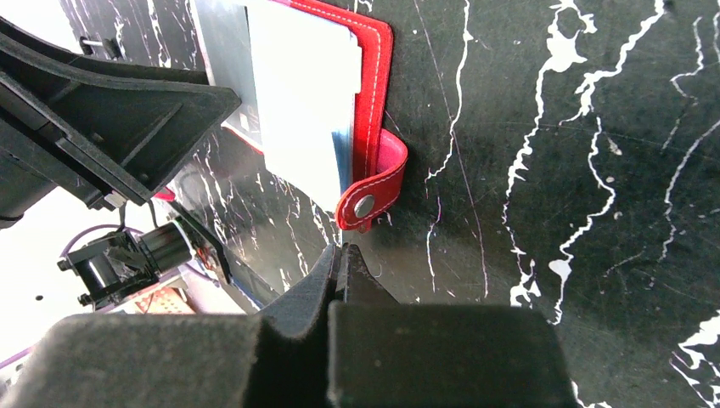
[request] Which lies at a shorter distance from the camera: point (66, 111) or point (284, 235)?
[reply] point (66, 111)
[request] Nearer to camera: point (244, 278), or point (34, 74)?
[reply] point (34, 74)
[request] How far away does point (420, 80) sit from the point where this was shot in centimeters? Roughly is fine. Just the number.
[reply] 13
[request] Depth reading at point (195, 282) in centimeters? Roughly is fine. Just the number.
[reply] 71
